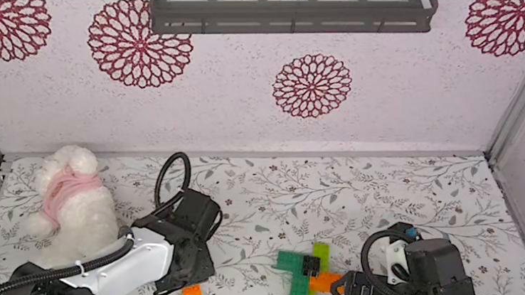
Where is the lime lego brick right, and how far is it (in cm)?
(321, 251), 103.5 cm
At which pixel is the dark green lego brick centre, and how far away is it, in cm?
(292, 262), 101.1 cm
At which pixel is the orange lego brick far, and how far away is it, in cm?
(322, 283), 97.7 cm
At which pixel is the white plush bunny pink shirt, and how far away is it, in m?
(75, 218), 1.033 m
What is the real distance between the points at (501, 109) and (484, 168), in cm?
13.7
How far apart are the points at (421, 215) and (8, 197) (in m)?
0.899
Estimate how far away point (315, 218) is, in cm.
113.0
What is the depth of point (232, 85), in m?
1.143
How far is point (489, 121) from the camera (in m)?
1.211
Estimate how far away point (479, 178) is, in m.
1.195
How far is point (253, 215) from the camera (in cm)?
113.2
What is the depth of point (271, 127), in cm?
123.3
